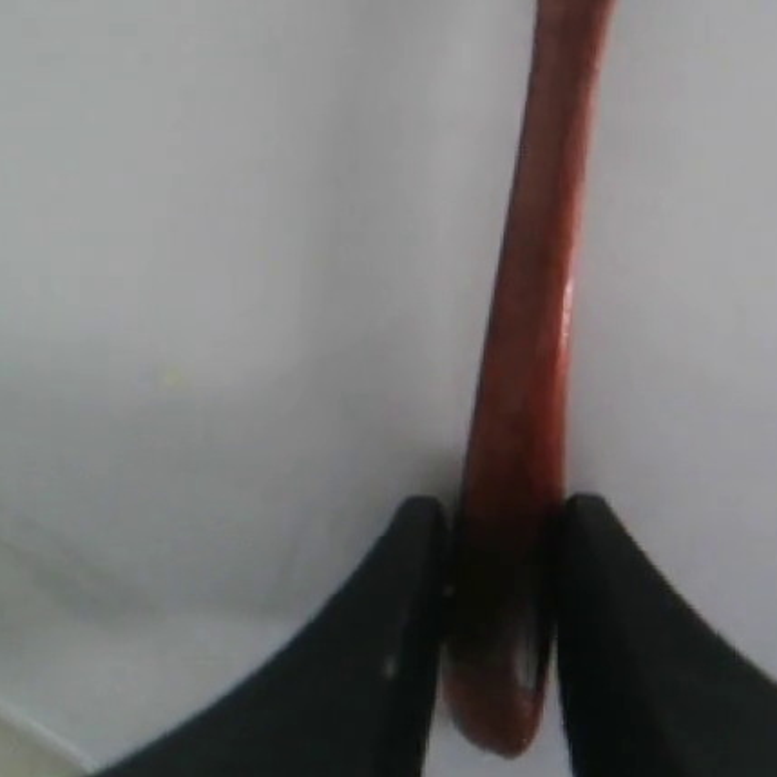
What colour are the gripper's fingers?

The gripper's fingers are black or very dark grey.

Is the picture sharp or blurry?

The picture is rather blurry and lacks fine detail.

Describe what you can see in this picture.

Two dark gripper fingers are on either side of a long, slim, glossy reddish-brown object that looks like a handle. Behind it is a plain, pale grey surface, with a small beige patch in the bottom left corner.

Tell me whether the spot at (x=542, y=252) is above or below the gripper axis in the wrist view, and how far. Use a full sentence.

Aligning the fingers with the spot at (x=542, y=252), as seen in the wrist camera, takes a vertical move of 4.2 cm up.

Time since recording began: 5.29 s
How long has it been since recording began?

5.29 seconds

